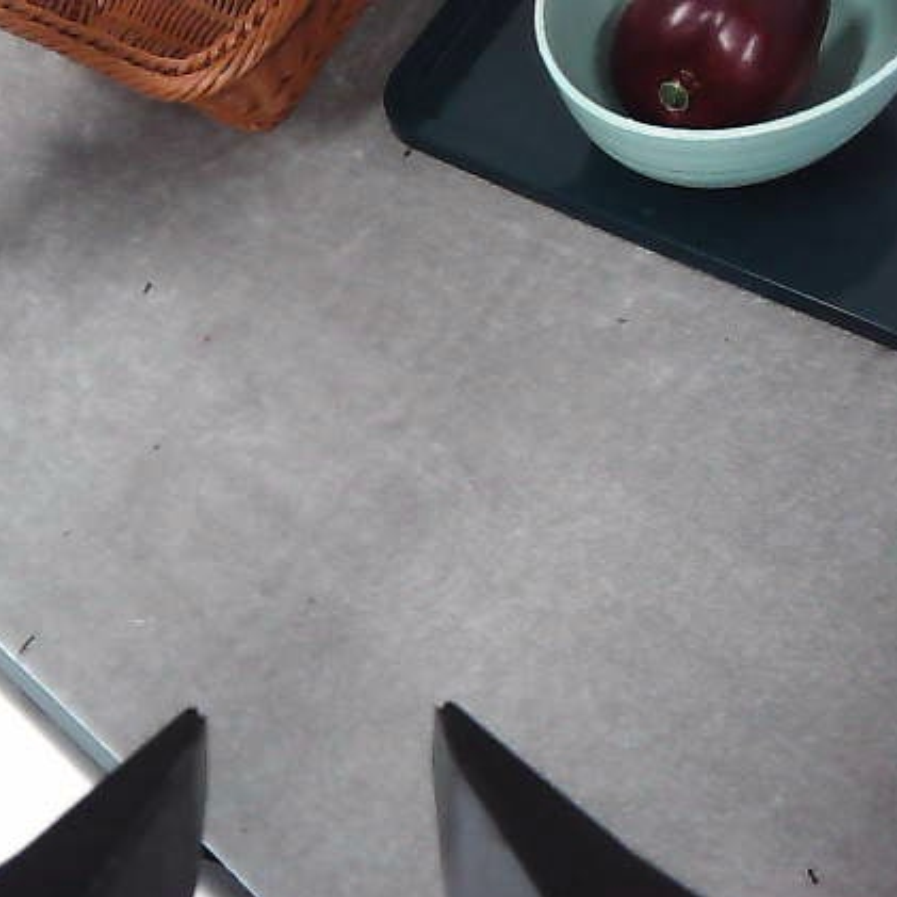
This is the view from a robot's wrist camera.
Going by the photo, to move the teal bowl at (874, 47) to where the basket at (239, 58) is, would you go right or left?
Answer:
left
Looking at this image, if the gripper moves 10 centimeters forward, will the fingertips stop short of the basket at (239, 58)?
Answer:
yes
